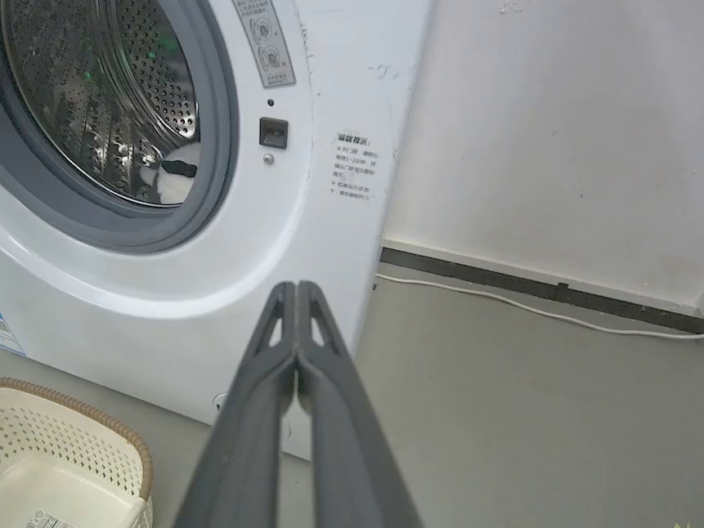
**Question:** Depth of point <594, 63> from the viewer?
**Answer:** 68.0 centimeters

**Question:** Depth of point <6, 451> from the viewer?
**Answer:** 47.5 centimeters

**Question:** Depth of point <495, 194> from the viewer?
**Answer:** 83.2 centimeters

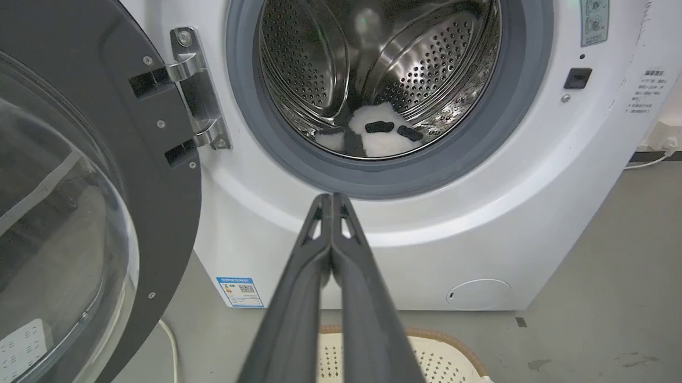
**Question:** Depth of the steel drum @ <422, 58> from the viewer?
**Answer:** 37.5 centimeters

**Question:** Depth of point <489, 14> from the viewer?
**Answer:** 30.4 centimeters

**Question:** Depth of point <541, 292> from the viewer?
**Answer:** 61.6 centimeters

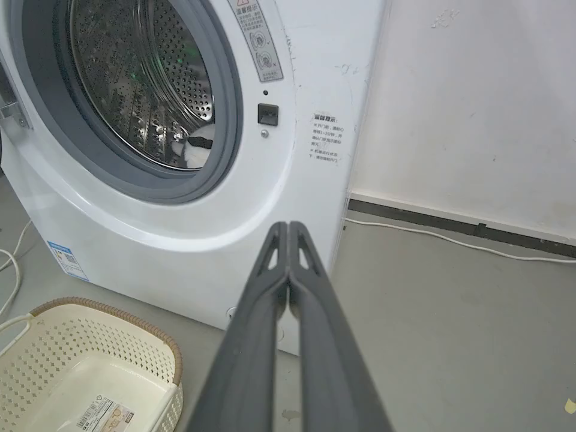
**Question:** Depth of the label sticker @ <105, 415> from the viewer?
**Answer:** 48.8 centimeters

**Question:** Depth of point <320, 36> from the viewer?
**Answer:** 23.9 centimeters

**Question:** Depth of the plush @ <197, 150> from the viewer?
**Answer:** 55.1 centimeters

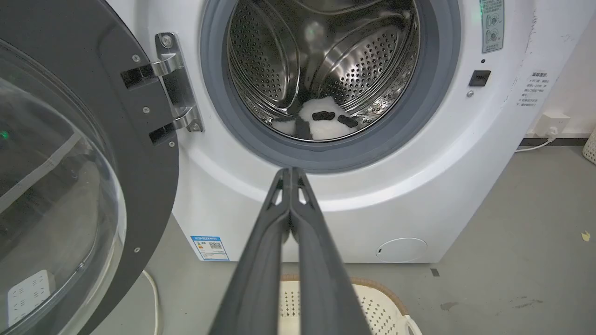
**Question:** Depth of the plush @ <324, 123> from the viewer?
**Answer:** 50.2 centimeters

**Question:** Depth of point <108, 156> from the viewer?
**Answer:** 24.7 centimeters

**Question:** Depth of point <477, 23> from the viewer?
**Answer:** 25.7 centimeters

